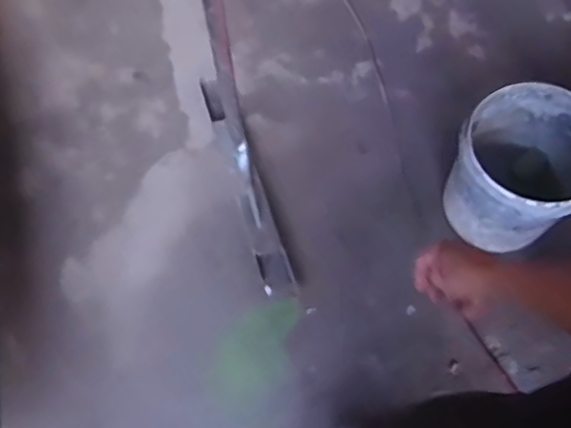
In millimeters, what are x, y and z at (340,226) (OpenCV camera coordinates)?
(142, 31, 1663)

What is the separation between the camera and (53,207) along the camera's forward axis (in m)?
1.614

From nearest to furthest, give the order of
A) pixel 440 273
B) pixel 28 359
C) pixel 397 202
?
pixel 440 273
pixel 28 359
pixel 397 202

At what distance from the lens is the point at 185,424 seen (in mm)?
1592

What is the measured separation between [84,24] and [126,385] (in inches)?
40.47

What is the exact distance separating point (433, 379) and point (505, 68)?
0.860m

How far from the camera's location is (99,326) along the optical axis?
62.11 inches

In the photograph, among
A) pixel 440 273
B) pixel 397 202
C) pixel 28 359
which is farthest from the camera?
pixel 397 202

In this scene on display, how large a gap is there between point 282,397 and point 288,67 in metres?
0.889

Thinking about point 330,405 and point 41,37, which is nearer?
point 330,405

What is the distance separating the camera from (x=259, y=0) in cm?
178.4

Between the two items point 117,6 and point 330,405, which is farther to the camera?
point 117,6

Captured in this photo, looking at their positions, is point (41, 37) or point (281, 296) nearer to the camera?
point (281, 296)

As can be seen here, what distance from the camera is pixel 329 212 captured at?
1.680 m

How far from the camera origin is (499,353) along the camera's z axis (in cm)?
151.3

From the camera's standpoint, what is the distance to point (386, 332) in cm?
155.6

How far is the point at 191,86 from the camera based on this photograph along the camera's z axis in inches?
70.15

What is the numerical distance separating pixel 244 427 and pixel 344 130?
0.810m

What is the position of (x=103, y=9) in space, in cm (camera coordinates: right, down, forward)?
(-55.1, -61.7, 180.2)

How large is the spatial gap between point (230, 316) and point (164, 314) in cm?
18.0

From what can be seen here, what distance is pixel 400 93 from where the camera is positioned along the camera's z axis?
1.753 metres

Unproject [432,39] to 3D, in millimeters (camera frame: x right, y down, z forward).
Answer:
(419, -500, 1773)

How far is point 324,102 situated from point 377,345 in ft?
2.211
